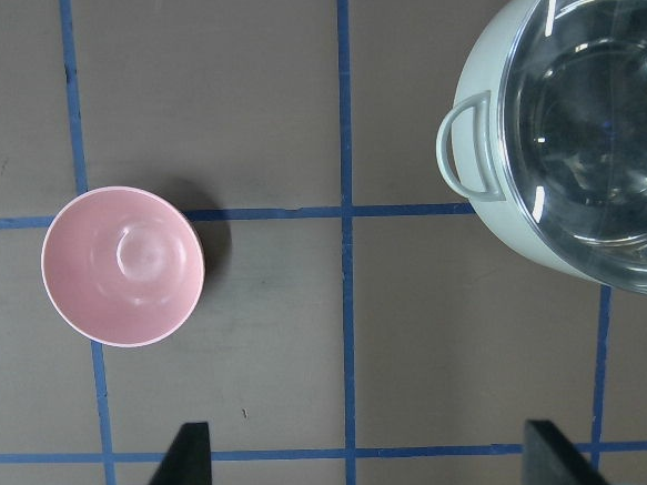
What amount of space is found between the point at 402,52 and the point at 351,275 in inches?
7.99

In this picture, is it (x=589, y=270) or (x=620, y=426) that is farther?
(x=620, y=426)

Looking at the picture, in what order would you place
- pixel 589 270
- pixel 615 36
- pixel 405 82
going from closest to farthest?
pixel 589 270, pixel 615 36, pixel 405 82

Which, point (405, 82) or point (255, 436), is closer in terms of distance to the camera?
point (405, 82)

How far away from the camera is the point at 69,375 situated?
1.632 feet

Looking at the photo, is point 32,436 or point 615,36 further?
point 32,436

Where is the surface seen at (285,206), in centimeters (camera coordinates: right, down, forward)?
(-3.4, -3.2, 46.9)

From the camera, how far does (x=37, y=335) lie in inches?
19.37

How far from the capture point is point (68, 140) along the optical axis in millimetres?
464

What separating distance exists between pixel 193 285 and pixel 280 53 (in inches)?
8.48

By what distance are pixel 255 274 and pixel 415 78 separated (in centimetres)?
22.8

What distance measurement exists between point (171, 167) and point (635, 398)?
49.0 cm

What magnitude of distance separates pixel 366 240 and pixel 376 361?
4.62 inches

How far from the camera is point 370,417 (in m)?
0.498

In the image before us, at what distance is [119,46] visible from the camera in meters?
0.452

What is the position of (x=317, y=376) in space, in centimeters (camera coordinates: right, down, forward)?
(-0.5, 12.9, 49.3)

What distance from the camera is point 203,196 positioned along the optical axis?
46.9 centimetres

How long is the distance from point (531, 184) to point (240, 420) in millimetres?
344

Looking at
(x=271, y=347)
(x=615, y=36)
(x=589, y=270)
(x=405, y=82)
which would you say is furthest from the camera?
(x=271, y=347)

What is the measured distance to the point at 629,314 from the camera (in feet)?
1.567

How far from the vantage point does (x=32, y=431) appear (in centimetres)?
50.7

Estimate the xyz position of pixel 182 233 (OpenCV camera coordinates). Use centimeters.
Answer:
(-12.3, -0.8, 44.8)

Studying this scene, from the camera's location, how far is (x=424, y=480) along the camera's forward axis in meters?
0.507
